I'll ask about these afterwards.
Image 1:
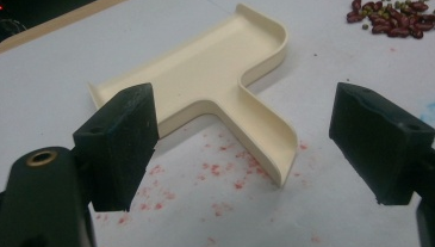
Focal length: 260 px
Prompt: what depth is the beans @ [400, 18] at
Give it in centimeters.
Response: 22.7 centimeters

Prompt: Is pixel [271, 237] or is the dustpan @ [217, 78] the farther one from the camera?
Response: the dustpan @ [217, 78]

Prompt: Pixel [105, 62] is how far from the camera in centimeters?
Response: 28.1 centimeters

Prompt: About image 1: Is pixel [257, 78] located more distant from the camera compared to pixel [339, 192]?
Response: yes

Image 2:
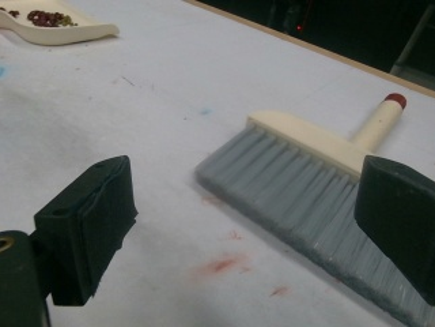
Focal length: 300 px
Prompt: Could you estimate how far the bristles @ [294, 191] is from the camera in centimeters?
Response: 18.3 centimeters

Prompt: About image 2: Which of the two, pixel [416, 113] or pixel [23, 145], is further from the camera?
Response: pixel [416, 113]

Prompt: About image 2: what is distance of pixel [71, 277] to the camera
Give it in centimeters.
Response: 6.6 centimeters

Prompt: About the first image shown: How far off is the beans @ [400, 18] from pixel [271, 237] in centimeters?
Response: 22.9 centimeters

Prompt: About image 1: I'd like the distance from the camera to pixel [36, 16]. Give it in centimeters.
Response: 155.2 centimeters

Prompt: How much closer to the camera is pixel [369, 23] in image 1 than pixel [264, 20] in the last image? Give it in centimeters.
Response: 132.1 centimeters

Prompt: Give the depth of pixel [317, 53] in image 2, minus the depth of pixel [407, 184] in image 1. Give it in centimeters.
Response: 36.1 centimeters

